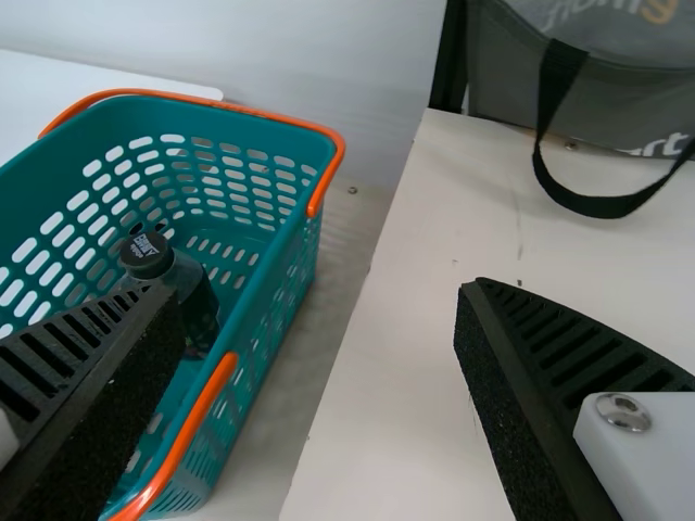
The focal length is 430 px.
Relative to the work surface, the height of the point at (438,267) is 0.0 cm.
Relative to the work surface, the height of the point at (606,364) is 23.0 cm.
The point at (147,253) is 2.8 cm above the work surface.
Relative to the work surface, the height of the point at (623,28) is 6.8 cm.
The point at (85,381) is 22.9 cm above the work surface.
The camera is 30.7 cm above the work surface.
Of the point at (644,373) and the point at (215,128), the point at (644,373) is higher.
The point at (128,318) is 21.8 cm above the work surface.
